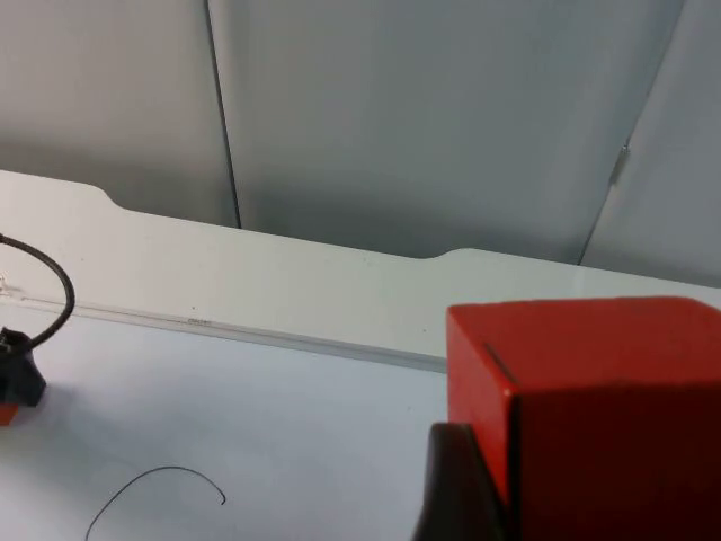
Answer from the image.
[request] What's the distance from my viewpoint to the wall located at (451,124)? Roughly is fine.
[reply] Close to 67 cm.
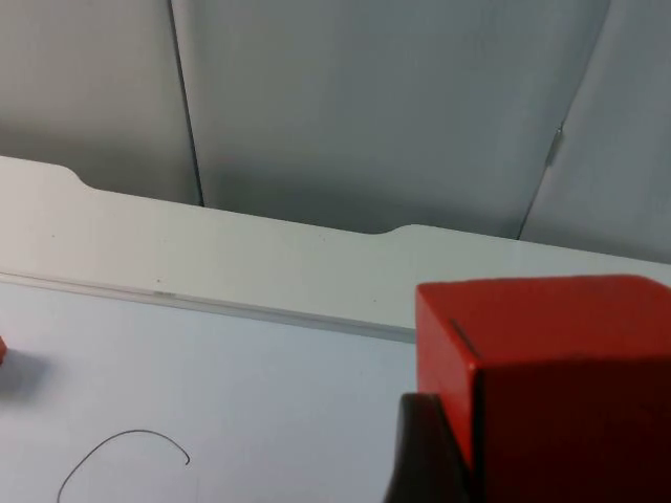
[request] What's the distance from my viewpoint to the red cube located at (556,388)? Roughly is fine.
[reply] Close to 9 cm.
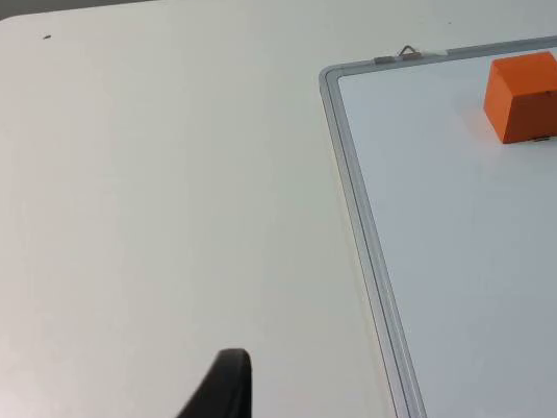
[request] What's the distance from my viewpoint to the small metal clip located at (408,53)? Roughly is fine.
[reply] Close to 64 cm.
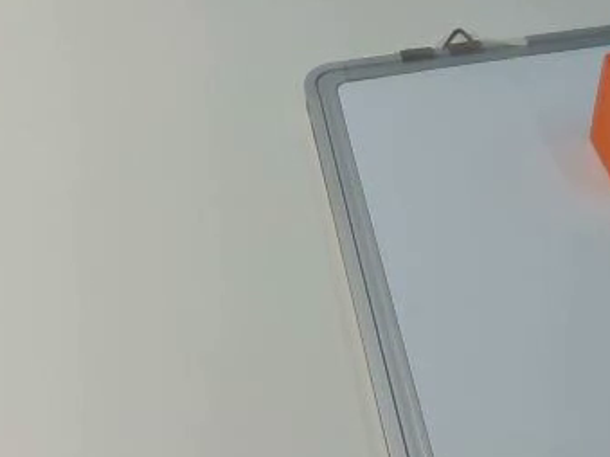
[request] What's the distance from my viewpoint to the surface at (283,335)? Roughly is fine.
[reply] Close to 50 cm.
